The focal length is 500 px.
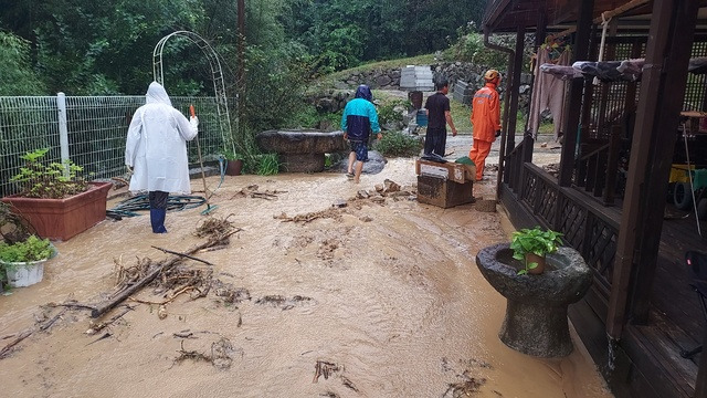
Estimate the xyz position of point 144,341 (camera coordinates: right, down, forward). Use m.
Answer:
(-1.54, 1.04, 3.64)

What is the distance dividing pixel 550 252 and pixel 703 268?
3.50 ft

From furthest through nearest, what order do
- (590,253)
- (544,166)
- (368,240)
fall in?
(544,166) > (368,240) > (590,253)

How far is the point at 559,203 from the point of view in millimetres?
5008

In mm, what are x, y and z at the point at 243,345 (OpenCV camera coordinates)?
(-796, 1059, 3596)

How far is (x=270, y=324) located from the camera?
3.91 meters

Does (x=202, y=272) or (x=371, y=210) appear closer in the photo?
(x=202, y=272)

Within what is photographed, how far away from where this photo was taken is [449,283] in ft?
16.2

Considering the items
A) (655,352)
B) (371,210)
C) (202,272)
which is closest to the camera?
(655,352)

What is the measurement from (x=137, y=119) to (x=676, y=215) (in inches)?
266

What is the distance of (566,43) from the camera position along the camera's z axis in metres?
8.41

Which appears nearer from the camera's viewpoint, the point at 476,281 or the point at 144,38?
the point at 476,281

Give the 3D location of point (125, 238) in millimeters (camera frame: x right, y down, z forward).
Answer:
(-2728, 469, 5941)

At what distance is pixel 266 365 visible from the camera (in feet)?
11.0

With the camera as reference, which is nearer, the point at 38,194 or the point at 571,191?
the point at 571,191

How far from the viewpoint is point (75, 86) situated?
9.41 meters

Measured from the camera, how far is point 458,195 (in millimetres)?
7691

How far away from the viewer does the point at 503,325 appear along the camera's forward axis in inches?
152

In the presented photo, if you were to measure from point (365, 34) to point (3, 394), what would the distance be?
97.6 ft

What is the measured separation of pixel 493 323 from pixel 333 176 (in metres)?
6.49

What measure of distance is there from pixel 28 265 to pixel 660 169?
507 cm

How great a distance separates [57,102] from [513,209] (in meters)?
6.59

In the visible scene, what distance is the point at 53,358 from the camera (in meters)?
3.42
